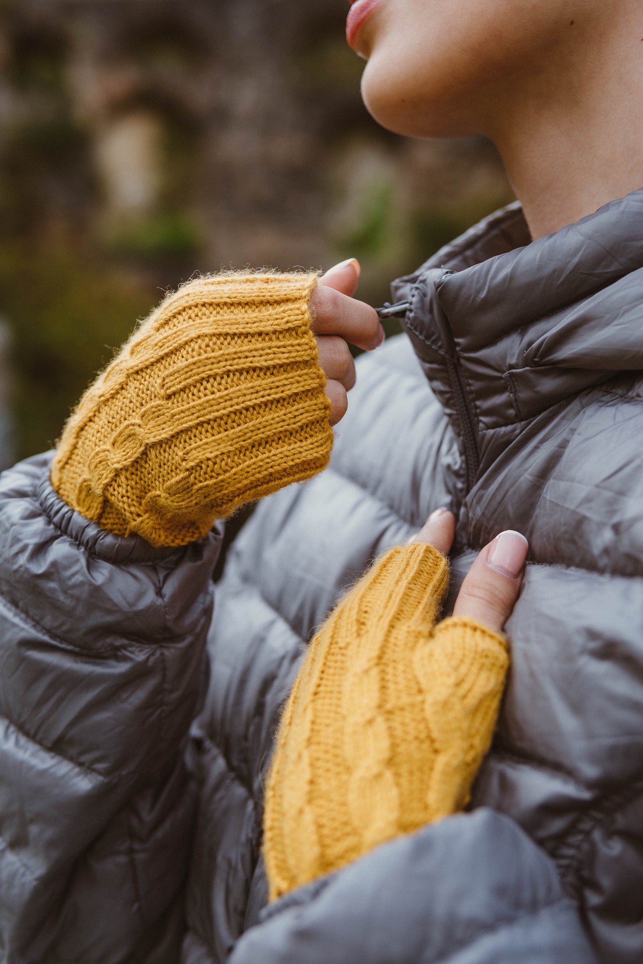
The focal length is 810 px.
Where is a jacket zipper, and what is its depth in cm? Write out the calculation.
Location: (454, 386)
Opposite edges: (408, 301), (473, 484)
Span in the image = √((473 − 408)² + (484 − 301)²) = 194 px
Actual span ≈ 8.9 cm
Depth = focal length × actual span ÷ span in the image = 810 × 8.9 ÷ 194 = 37.2 cm
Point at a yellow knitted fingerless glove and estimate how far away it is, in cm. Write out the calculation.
Location: (380, 722)
Opposite edges: (273, 898), (446, 563)
Span in the image = √((446 − 273)² + (898 − 563)²) = 377 px
Actual span ≈ 13.3 cm
Depth = focal length × actual span ÷ span in the image = 810 × 13.3 ÷ 377 = 28.6 cm
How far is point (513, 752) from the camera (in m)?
0.287
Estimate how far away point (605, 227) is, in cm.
32.0
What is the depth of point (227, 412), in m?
0.352
